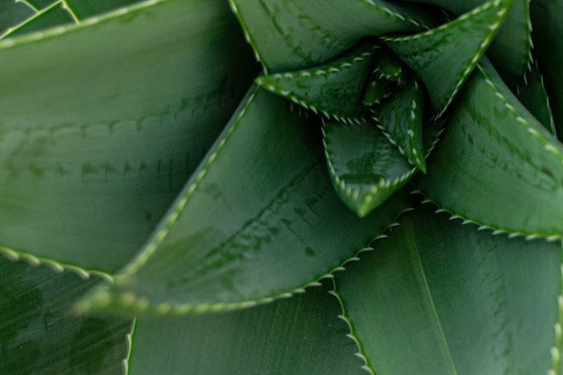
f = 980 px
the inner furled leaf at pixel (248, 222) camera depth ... 34.1 cm
